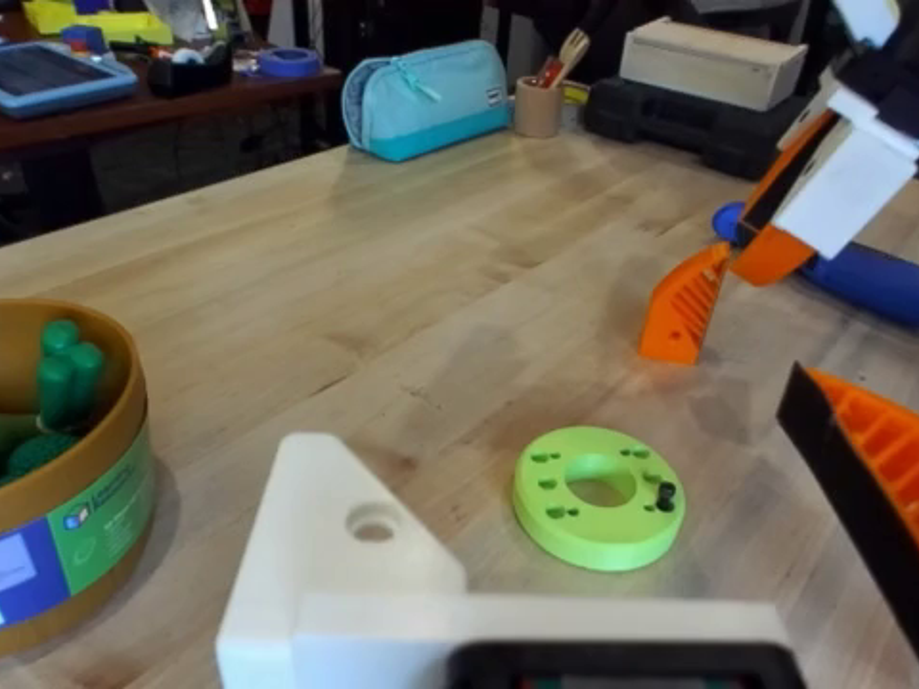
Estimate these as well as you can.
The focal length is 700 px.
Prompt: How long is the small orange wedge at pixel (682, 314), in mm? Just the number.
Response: 81

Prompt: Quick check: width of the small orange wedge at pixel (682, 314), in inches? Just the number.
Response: 1.6

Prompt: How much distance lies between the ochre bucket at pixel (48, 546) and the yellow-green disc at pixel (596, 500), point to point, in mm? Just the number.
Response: 251

